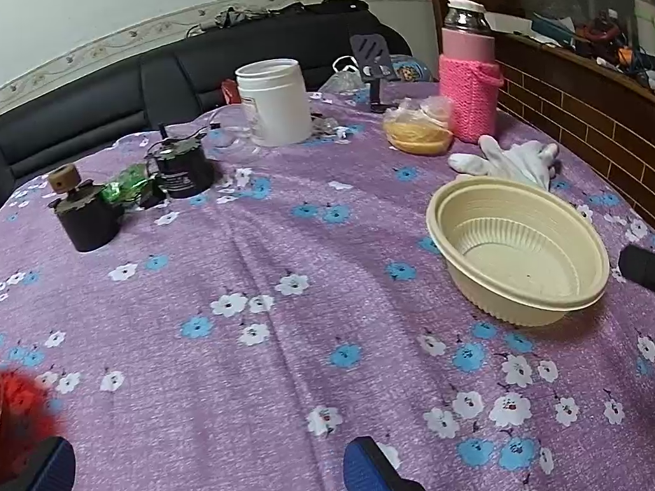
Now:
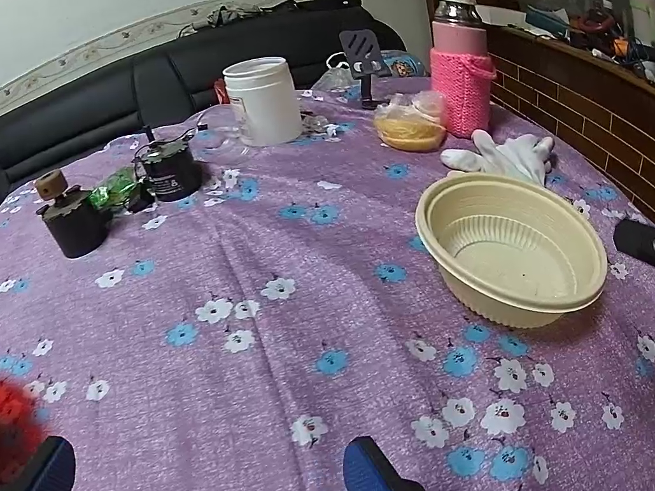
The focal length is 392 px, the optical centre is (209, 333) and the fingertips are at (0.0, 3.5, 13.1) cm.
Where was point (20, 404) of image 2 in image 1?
[32, 394]
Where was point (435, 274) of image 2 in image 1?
[443, 273]
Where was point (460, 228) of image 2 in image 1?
[468, 230]
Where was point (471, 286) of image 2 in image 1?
[480, 283]
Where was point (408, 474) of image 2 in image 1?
[419, 465]
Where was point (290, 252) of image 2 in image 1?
[303, 249]
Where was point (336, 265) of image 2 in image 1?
[348, 262]
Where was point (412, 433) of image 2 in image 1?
[424, 424]
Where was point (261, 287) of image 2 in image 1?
[275, 283]
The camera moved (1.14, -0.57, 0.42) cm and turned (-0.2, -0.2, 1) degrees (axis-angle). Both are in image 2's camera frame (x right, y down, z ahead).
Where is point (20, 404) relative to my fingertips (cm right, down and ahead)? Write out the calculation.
Same point in image 1: (32, 394)
Lens distortion: too large to triangulate
Estimated depth ≈ 28.3 cm
Right of the camera ≈ -15.1 cm
Down from the camera ≈ 5.6 cm
From the fingertips = (right, down, depth) − fingertips = (-15.1, 5.6, 28.3) − (0.0, 3.5, 13.1) = (-15.1, 2.1, 15.2) cm
If I closed now, would that point be between the fingertips? no
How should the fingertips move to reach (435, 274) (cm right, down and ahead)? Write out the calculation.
Same point in image 1: (443, 273)
Lens distortion: too large to triangulate
Estimated depth ≈ 24.8 cm
Right of the camera ≈ 16.3 cm
Down from the camera ≈ -4.3 cm
From the fingertips = (right, down, depth) − fingertips = (16.3, -4.3, 24.8) − (0.0, 3.5, 13.1) = (16.3, -7.8, 11.7) cm
If I closed now, would that point be between the fingertips? no
